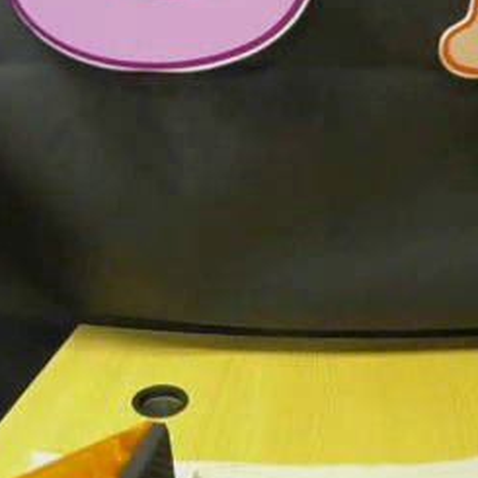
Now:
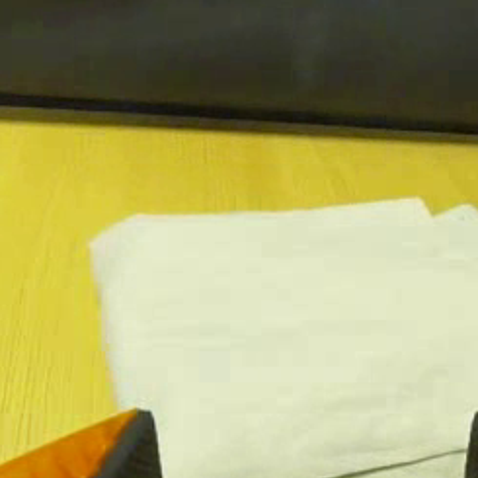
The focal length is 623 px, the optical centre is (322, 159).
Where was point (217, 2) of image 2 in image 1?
[456, 231]
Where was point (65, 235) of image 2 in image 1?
[322, 452]
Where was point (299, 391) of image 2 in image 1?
out of view
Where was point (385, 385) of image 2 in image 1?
out of view
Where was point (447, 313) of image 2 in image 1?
out of view
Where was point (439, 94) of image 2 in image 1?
out of view
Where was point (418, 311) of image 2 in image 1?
out of view
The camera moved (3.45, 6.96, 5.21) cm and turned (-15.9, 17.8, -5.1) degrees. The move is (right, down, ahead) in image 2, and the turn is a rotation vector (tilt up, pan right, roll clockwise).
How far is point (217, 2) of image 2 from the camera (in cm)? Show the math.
In image 1: (456, 231)
Lens distortion: too large to triangulate
Estimated depth ≈ 49.8 cm
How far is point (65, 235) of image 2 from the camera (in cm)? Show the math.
In image 1: (322, 452)
Lens distortion: too large to triangulate
Estimated depth ≈ 43.0 cm
